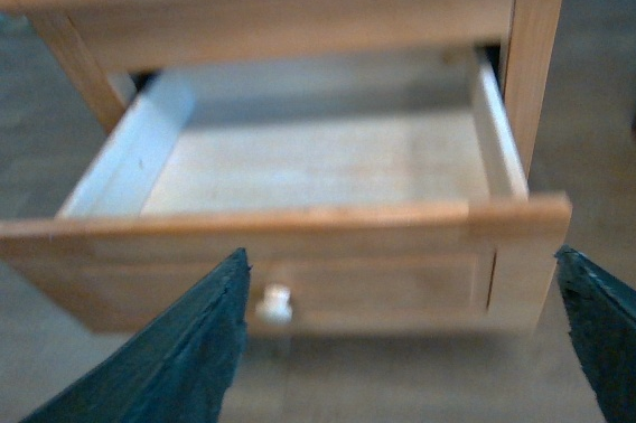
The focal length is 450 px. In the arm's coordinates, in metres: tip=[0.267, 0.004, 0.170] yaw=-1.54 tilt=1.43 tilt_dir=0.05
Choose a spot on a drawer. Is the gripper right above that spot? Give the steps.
Drawer: at (281, 218)
Going straight down, the gripper lands: below the picture
Offset right in the picture ≈ -0.067 m
Offset up in the picture ≈ 0.113 m
Picture right, in the arm's axes = (cos(yaw), sin(yaw)) = (cos(-1.54), sin(-1.54)) = (0.031, -1.000)
Picture up, in the arm's axes = (-sin(yaw), cos(yaw)) = (1.000, 0.031)
Move = offset right × picture right + offset up × picture up = -0.067 × (0.031, -1.000) + 0.113 × (1.000, 0.031) = (0.111, 0.071) m
New position = tip + move = (0.267, 0.004) + (0.111, 0.071) = (0.378, 0.075) m
Length of the move = √(0.111² + 0.071²) = 0.132 m
Lined up (within 0.02 m)? 0.132 ≥ 0.02, so no
